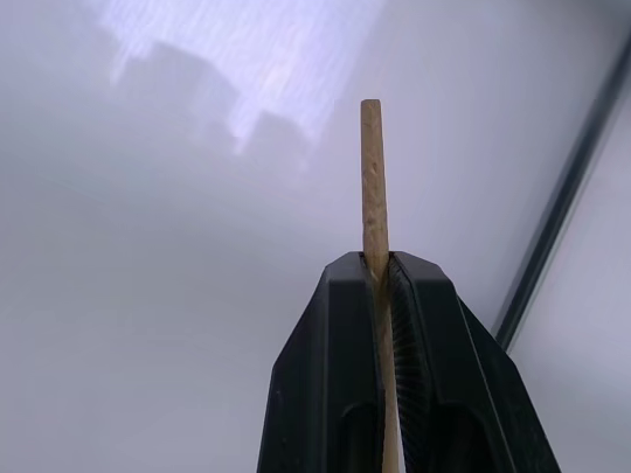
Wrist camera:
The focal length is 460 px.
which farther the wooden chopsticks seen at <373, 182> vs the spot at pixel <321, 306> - The wooden chopsticks seen at <373, 182>.
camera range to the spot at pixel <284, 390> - 6.5 centimetres.
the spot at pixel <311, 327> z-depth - 7.3 centimetres.
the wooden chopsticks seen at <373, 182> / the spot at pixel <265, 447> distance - 6.3 centimetres.
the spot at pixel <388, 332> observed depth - 8.9 centimetres.
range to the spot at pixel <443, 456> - 6.3 centimetres.
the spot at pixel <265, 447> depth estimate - 6.1 centimetres.
